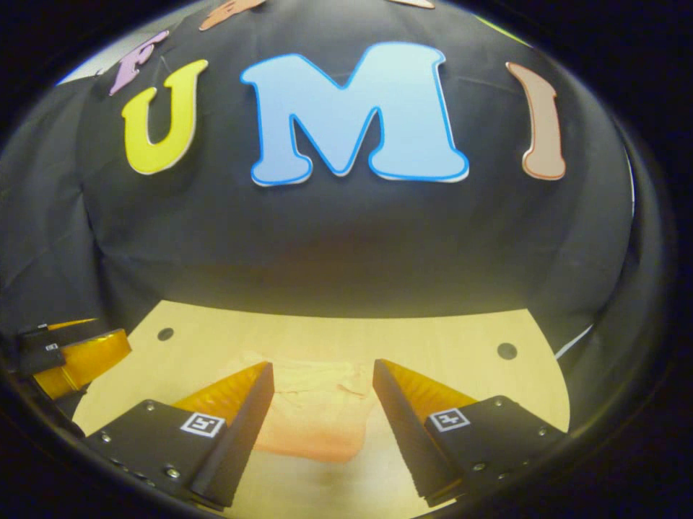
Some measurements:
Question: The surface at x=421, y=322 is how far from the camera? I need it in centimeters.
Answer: around 53.6 cm

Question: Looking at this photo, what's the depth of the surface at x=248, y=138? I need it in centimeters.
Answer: around 32.8 cm

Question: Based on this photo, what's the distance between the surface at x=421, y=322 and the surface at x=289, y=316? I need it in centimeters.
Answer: around 33.7 cm

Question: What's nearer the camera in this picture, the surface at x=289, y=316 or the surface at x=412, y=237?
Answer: the surface at x=412, y=237

